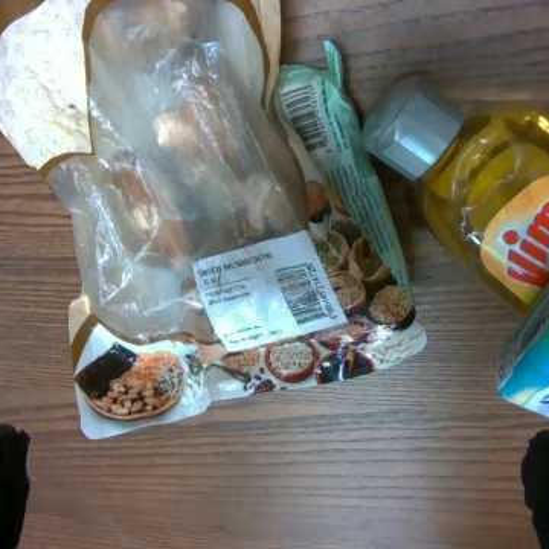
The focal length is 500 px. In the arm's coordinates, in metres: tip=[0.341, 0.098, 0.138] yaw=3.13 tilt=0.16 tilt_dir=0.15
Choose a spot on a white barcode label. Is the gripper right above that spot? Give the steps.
White barcode label: at (264, 284)
Going straight down, the gripper lands at: (328, 268)
Offset right in the picture ≈ -0.022 m
Offset up in the picture ≈ -0.008 m
Picture right, in the arm's axes = (cos(yaw), sin(yaw)) = (cos(3.13), sin(3.13)) = (-1.000, 0.012)
Picture up, in the arm's axes = (-sin(yaw), cos(yaw)) = (-0.012, -1.000)
Move = offset right · picture right + offset up · picture up = -0.022 · (-1.000, 0.012) + (-0.008) · (-0.012, -1.000) = (0.022, 0.008) m
New position = tip + move = (0.341, 0.098) + (0.022, 0.008) = (0.363, 0.106) m
Length of the move = √(0.022² + 0.008²) = 0.023 m
Lined up (within 0.02 m)? 0.023 ≥ 0.02, so no
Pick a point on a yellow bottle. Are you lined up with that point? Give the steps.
Yellow bottle: at (514, 183)
Going straight down, the gripper lands at: (328, 268)
Offset right in the picture ≈ 0.059 m
Offset up in the picture ≈ 0.028 m
Picture right, in the arm's axes = (cos(yaw), sin(yaw)) = (cos(3.13), sin(3.13)) = (-1.000, 0.012)
Picture up, in the arm's axes = (-sin(yaw), cos(yaw)) = (-0.012, -1.000)
Move = offset right · picture right + offset up · picture up = 0.059 · (-1.000, 0.012) + 0.028 · (-0.012, -1.000) = (-0.059, -0.027) m
New position = tip + move = (0.341, 0.098) + (-0.059, -0.027) = (0.282, 0.071) m
Length of the move = √((-0.059)² + (-0.027)²) = 0.065 m
Lined up (within 0.02 m)? 0.065 ≥ 0.02, so no
